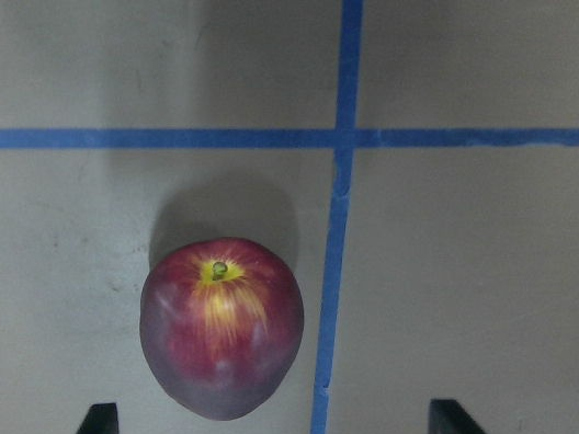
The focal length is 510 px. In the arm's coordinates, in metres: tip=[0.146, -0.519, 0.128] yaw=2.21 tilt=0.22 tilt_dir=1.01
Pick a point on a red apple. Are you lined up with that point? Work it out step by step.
Red apple: at (222, 307)
Where the gripper would land: (248, 317)
Offset right in the picture ≈ -0.011 m
Offset up in the picture ≈ 0.004 m
Picture right, in the arm's axes = (cos(yaw), sin(yaw)) = (cos(2.21), sin(2.21)) = (-0.597, 0.803)
Picture up, in the arm's axes = (-sin(yaw), cos(yaw)) = (-0.803, -0.597)
Move = offset right × picture right + offset up × picture up = -0.011 × (-0.597, 0.803) + 0.004 × (-0.803, -0.597) = (0.003, -0.011) m
Target = tip + move = (0.146, -0.519) + (0.003, -0.011) = (0.149, -0.530) m
Distance to move = √(0.003² + (-0.011)²) = 0.011 m
Lined up (within 0.02 m)? 0.011 < 0.02, so yes
